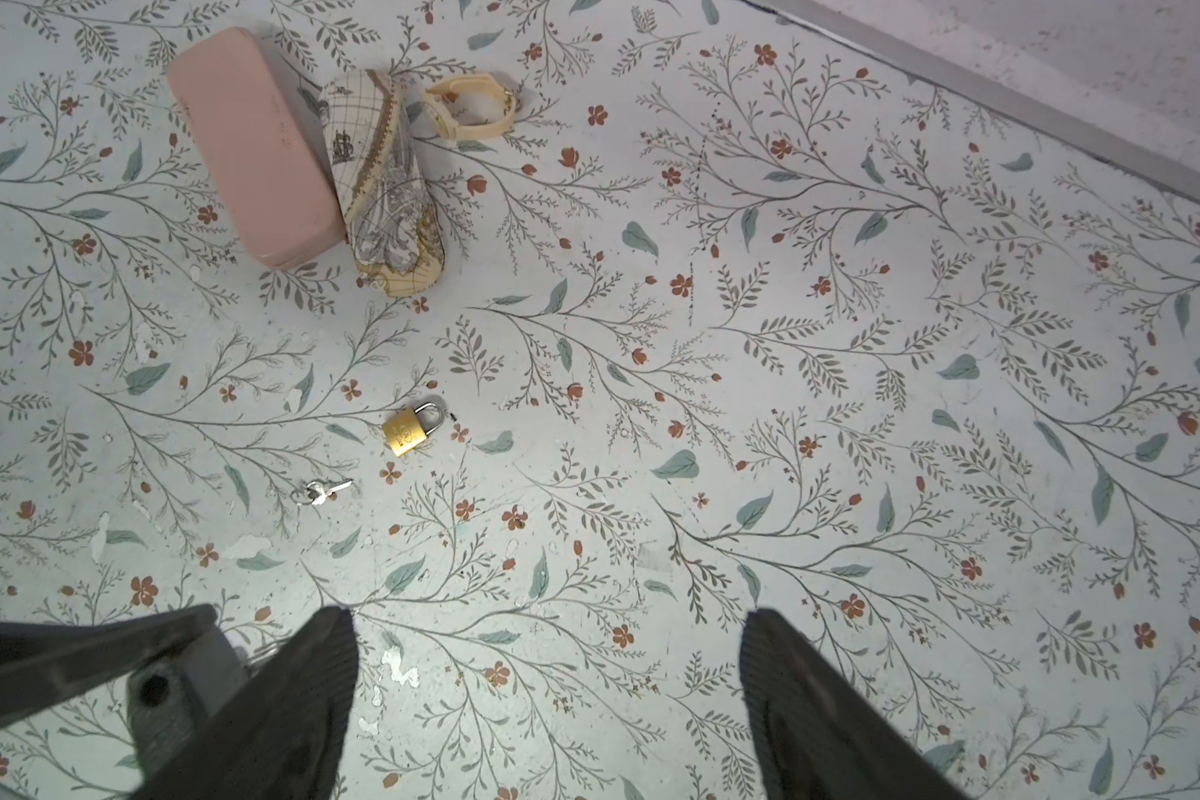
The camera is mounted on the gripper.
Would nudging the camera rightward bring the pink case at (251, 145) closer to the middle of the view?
No.
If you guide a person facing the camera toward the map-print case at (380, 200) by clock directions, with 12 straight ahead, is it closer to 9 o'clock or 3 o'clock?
3 o'clock.
